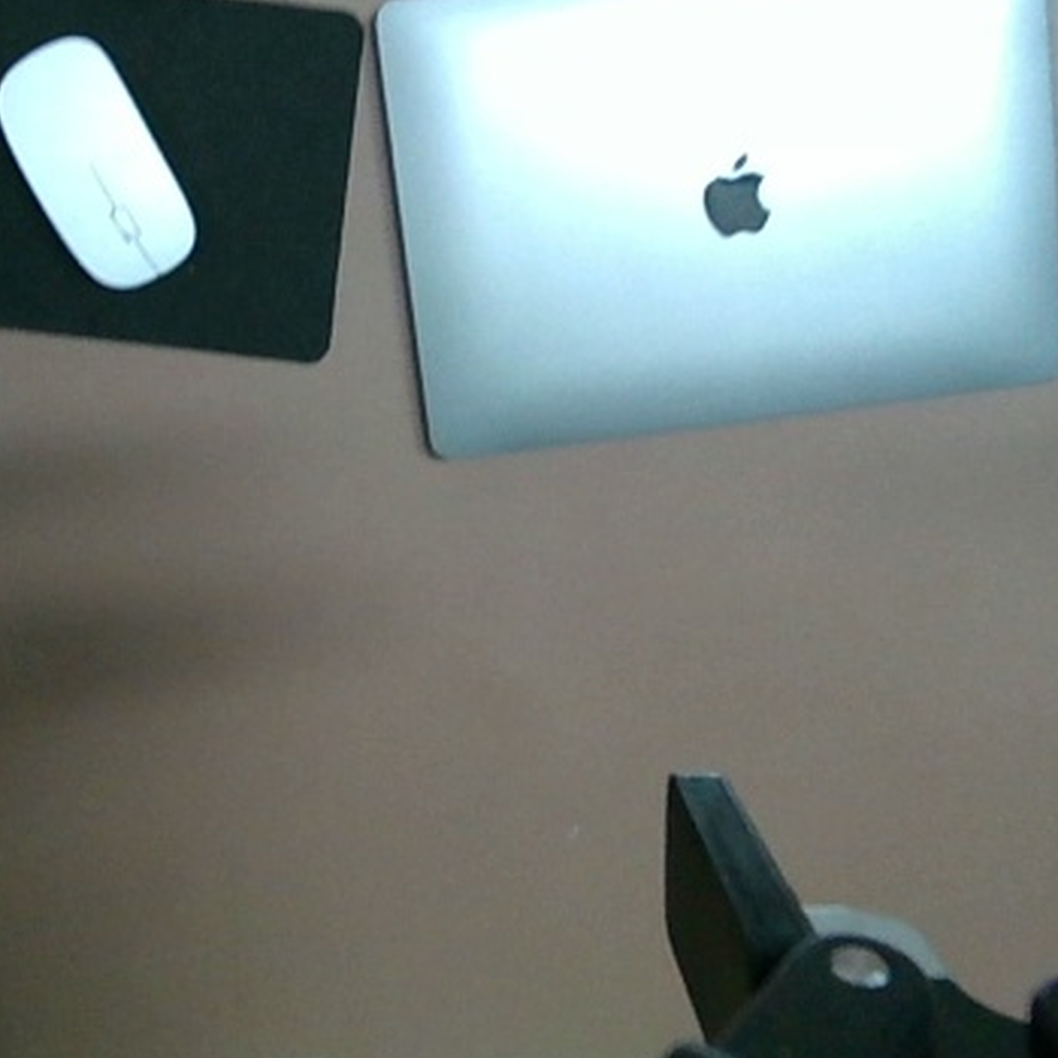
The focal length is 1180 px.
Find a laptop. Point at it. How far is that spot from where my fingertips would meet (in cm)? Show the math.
Where the fingertips would meet: pixel (328, 806), depth ≈ 16.4 cm
Laptop: pixel (717, 191), depth ≈ 53.7 cm
Ahead = object depth - fingertip depth = 53.7 - 16.4 = 37.3 cm
Right of the fingertips ≈ 15.5 cm
Down from the fingertips ≈ -14.1 cm
Distance = √(ahead² + right² + down²) = √(37.3² + 15.5² + (-14.1)²) = 42.8 cm
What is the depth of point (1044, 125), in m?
0.54
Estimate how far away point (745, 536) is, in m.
0.56
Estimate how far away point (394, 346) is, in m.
0.55
